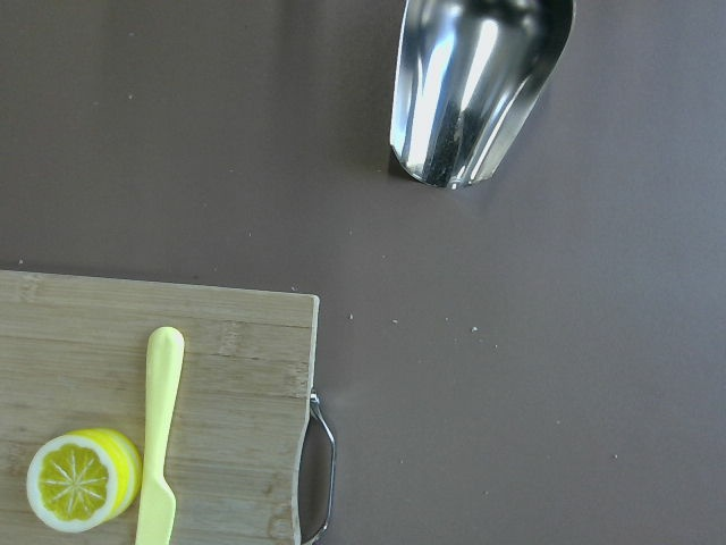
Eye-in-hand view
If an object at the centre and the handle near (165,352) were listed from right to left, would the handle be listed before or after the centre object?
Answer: After
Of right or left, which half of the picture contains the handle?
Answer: Left
